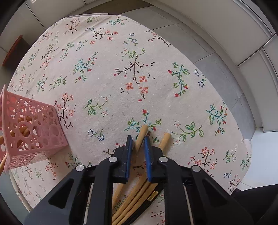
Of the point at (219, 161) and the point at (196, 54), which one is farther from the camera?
point at (196, 54)
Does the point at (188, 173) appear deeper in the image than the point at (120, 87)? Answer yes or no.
no
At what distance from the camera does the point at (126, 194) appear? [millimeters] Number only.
113
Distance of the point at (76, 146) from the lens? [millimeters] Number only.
124
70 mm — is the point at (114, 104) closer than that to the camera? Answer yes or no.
no
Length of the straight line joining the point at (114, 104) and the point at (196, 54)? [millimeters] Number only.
537
